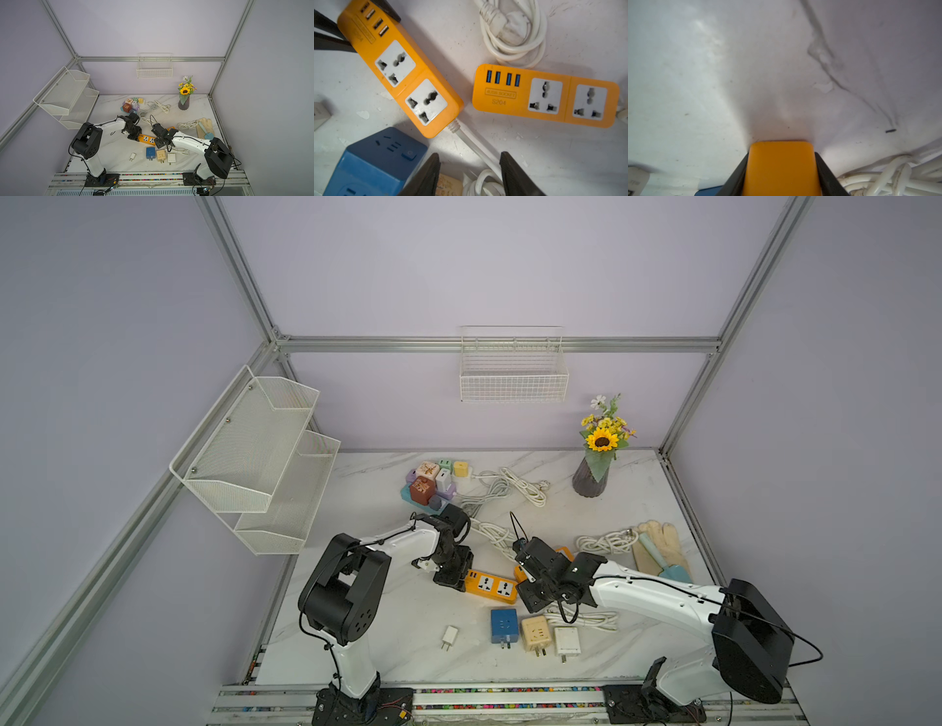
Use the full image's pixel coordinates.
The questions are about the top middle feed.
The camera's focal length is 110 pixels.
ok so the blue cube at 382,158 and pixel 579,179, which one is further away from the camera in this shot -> That's pixel 579,179.
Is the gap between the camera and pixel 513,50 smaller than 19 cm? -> Yes
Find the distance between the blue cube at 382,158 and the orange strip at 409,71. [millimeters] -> Just about 83 mm.
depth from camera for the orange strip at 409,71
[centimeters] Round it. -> Close to 12 cm.
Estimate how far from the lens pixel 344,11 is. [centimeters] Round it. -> About 12 cm from the camera.
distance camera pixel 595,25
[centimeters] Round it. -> That's 15 cm.
